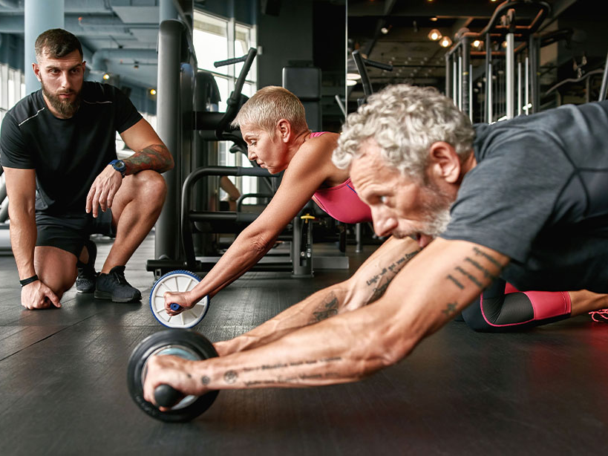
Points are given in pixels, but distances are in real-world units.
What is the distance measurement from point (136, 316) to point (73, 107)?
0.92m

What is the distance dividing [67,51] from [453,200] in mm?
1817

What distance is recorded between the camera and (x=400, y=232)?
886 millimetres

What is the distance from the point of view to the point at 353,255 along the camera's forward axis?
5.39 m

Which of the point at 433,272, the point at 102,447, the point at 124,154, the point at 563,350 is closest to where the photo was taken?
the point at 433,272

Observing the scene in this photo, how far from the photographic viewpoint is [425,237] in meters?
0.89

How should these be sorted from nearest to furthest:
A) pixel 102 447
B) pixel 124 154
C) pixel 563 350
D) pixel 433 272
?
pixel 433 272, pixel 102 447, pixel 563 350, pixel 124 154

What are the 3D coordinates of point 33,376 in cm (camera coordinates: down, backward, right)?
(32, -123, -58)

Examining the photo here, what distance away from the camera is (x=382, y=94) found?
855 millimetres

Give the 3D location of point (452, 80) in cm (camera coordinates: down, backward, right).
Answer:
(-161, -619, 163)

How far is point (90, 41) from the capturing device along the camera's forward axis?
1234cm

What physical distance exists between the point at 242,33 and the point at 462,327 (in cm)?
345

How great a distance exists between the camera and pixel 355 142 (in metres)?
0.85

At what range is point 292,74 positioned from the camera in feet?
12.4

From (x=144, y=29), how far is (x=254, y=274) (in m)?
8.98

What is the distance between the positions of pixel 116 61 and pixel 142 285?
12.0 metres

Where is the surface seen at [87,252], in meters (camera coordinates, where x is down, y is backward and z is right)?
(0.12, -2.70, -1.02)

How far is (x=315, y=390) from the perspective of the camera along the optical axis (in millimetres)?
1113

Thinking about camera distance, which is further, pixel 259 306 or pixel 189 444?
pixel 259 306

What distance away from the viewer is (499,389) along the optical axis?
1.11 meters

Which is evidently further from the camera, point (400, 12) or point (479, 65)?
point (479, 65)

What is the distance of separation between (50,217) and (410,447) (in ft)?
7.04
